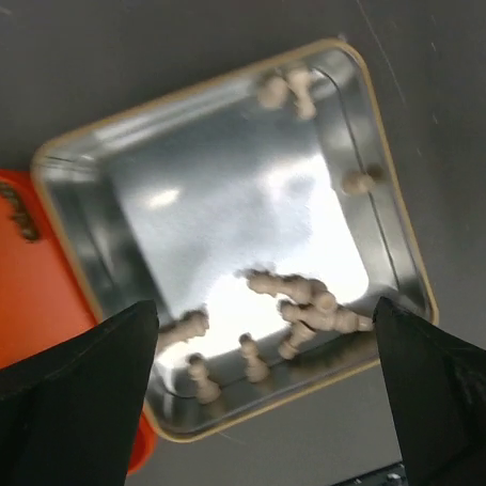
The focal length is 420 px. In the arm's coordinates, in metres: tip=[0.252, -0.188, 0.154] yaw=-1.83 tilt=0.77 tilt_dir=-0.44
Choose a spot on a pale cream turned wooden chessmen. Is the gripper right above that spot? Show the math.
Pale cream turned wooden chessmen: pixel (207, 392)
Going straight down, the gripper lands at: (233, 262)
Gap right in the picture ≈ -0.020 m
Gap up in the picture ≈ -0.085 m
Picture right, in the arm's axes = (cos(yaw), sin(yaw)) = (cos(-1.83), sin(-1.83)) = (-0.256, -0.967)
Picture up, in the arm's axes = (-sin(yaw), cos(yaw)) = (0.967, -0.256)
Move = gap right × picture right + gap up × picture up = -0.020 × (-0.256, -0.967) + (-0.085) × (0.967, -0.256) = (-0.077, 0.041) m
Target = tip + move = (0.252, -0.188) + (-0.077, 0.041) = (0.175, -0.147) m
Length of the move = √((-0.077)² + 0.041²) = 0.087 m
Lined up (within 0.02 m)? 0.087 ≥ 0.02, so no
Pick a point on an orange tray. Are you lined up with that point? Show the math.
Orange tray: pixel (19, 282)
Going straight down, the gripper lands at: (233, 262)
Gap right in the picture ≈ -0.137 m
Gap up in the picture ≈ -0.009 m
Picture right, in the arm's axes = (cos(yaw), sin(yaw)) = (cos(-1.83), sin(-1.83)) = (-0.256, -0.967)
Picture up, in the arm's axes = (-sin(yaw), cos(yaw)) = (0.967, -0.256)
Move = gap right × picture right + gap up × picture up = -0.137 × (-0.256, -0.967) + (-0.009) × (0.967, -0.256) = (0.026, 0.135) m
Target = tip + move = (0.252, -0.188) + (0.026, 0.135) = (0.278, -0.053) m
Length of the move = √(0.026² + 0.135²) = 0.137 m
Lined up (within 0.02 m)? 0.137 ≥ 0.02, so no
